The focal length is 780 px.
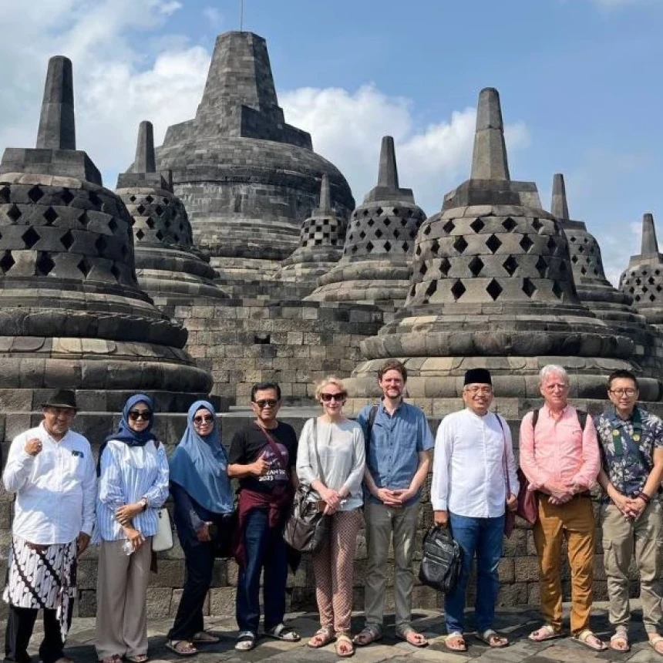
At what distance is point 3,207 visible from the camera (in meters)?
7.78

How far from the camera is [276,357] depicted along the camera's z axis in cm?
1393

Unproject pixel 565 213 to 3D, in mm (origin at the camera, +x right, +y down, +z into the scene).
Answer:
(6713, -3373, 22453)

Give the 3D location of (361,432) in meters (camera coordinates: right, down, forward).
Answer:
(0.18, 0.63, 4.85)

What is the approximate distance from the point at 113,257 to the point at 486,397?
4.72m

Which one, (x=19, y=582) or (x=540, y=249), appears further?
(x=540, y=249)

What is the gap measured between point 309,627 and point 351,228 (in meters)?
15.7

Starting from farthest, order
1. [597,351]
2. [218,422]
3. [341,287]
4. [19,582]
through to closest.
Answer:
[341,287] > [597,351] > [218,422] > [19,582]

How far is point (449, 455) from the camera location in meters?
4.93

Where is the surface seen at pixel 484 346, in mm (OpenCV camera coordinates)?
(1548, 152, 7914)

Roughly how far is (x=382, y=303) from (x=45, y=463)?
13208mm

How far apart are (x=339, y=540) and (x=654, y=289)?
20.2 metres

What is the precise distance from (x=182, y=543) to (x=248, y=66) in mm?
33514

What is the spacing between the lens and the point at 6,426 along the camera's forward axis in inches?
225

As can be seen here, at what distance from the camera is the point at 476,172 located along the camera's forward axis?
920 centimetres

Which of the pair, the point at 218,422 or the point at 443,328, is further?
the point at 443,328

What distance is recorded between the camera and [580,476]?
4.79 meters

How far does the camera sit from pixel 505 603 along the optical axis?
5.91 metres

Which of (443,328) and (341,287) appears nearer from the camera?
(443,328)

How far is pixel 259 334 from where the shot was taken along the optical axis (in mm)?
14070

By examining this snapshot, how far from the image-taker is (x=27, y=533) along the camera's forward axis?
4.33 meters

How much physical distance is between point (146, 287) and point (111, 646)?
13.1 metres

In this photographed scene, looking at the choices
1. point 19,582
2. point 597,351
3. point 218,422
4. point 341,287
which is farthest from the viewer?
point 341,287
